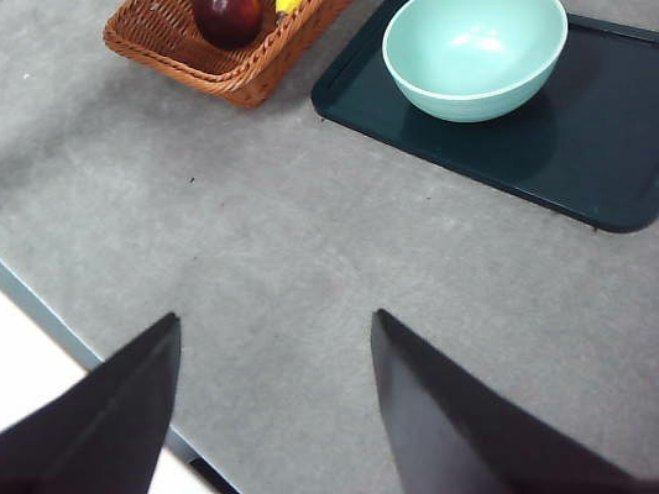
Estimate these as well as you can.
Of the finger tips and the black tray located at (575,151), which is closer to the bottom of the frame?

The finger tips

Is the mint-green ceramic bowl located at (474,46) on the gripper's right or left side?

Right

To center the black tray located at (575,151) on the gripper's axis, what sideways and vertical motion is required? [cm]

20.2cm to the right, 3.6cm down

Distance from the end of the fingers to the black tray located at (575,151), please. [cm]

32.8cm

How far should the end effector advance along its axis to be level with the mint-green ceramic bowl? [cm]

35.0cm

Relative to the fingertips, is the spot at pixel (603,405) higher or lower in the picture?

Lower

